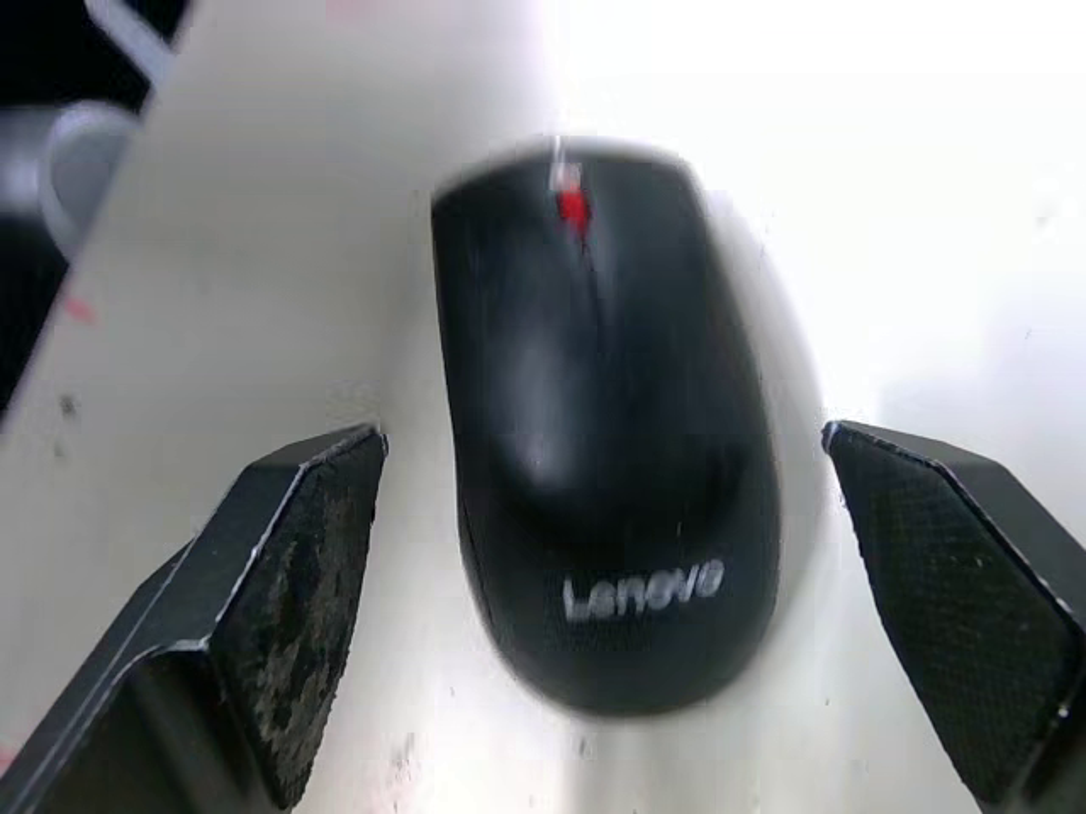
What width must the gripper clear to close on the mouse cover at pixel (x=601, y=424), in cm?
about 5.7cm
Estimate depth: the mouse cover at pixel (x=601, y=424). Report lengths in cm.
about 10.6cm
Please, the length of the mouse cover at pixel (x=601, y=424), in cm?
about 10.3cm
